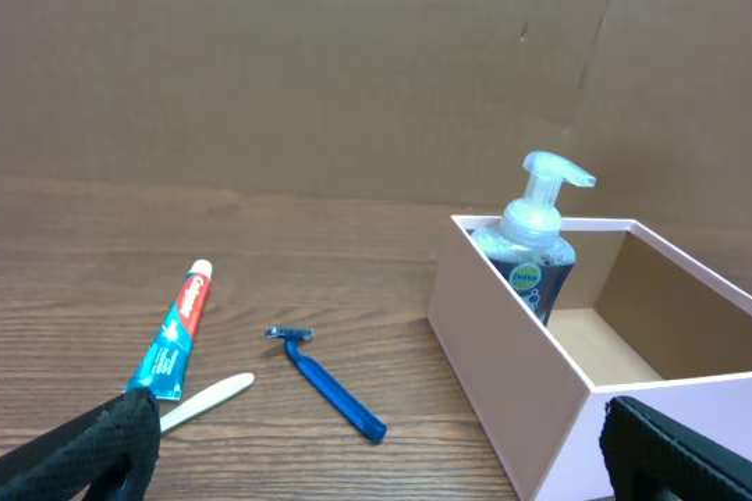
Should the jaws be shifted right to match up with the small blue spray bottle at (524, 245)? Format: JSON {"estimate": true}
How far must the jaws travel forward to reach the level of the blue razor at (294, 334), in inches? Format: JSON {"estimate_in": 8.5}
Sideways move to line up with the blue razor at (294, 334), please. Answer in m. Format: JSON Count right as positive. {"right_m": -0.070}
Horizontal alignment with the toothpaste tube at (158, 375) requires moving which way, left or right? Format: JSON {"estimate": "left"}
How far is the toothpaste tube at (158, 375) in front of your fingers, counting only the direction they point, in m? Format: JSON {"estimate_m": 0.158}
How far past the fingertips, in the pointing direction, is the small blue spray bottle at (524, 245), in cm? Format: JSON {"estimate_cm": 22.4}
